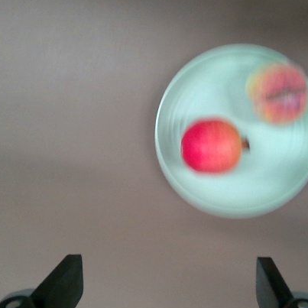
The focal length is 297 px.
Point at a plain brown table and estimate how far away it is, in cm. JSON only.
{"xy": [37, 108], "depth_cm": 42.7}
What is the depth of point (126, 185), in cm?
44.0
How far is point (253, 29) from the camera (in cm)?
40.0
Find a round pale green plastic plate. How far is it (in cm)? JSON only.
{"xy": [197, 189], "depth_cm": 42.7}
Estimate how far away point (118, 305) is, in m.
0.471
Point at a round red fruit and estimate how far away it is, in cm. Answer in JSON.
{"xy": [210, 145], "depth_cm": 36.4}
